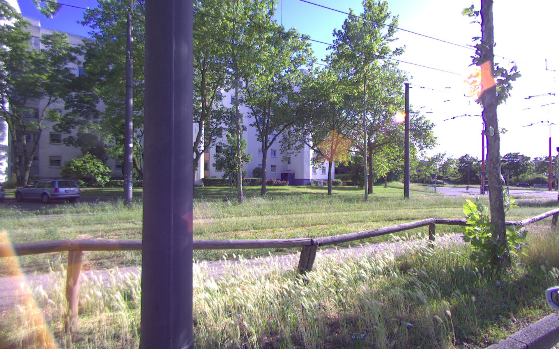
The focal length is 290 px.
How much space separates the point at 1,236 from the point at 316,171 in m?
54.9

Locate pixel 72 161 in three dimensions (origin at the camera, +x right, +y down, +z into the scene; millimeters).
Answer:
(-23176, -1598, 31817)

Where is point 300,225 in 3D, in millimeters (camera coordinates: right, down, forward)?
(542, 1384, 8455)

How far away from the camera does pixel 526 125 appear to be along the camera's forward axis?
2059cm

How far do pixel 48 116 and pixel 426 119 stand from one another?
39546 mm

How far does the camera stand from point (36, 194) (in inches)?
693

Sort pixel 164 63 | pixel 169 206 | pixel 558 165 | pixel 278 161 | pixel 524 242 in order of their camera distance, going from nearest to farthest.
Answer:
pixel 164 63, pixel 524 242, pixel 169 206, pixel 558 165, pixel 278 161

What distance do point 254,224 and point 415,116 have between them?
29518mm

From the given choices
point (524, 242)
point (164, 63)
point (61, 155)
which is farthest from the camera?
point (61, 155)

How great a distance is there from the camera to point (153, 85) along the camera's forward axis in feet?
5.89

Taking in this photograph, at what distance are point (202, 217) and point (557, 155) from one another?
28857 mm

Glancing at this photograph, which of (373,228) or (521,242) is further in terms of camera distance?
(373,228)

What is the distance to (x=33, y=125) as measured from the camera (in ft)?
90.9

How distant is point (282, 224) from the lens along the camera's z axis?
8.62m

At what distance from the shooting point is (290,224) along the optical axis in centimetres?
874

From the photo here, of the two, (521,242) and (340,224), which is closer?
(521,242)

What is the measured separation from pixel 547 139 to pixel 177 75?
251ft

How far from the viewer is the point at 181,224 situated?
8.00 meters

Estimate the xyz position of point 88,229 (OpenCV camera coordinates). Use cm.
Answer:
(-497, 132, 736)

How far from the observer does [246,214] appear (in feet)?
35.9

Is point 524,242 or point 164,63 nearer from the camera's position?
point 164,63

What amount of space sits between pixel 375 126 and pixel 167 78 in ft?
108

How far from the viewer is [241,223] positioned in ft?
27.4
